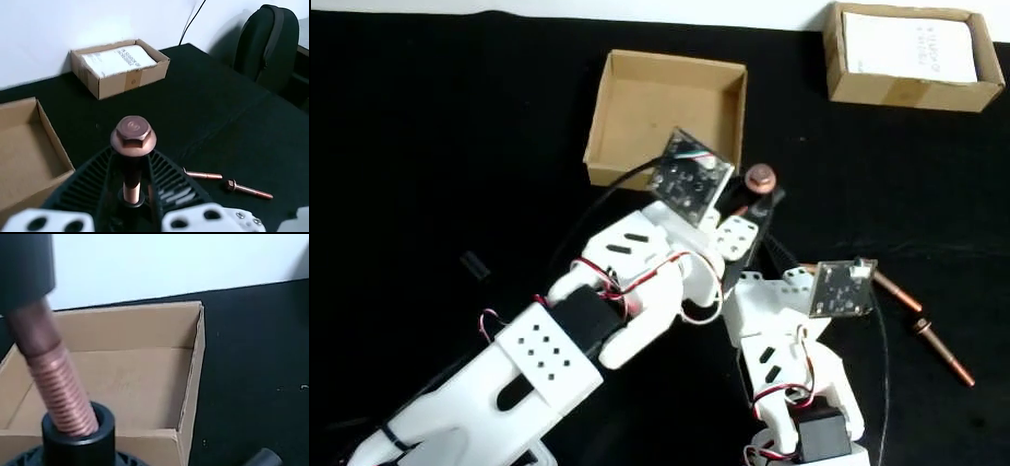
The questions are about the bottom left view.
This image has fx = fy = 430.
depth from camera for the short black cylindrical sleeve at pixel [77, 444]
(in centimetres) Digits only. 10.4
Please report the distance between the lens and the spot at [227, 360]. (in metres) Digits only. 0.362
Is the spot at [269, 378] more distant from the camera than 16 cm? Yes.
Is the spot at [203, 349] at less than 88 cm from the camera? Yes.
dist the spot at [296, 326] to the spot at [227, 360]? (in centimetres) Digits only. 6.8
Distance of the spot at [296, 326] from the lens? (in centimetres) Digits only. 38.2
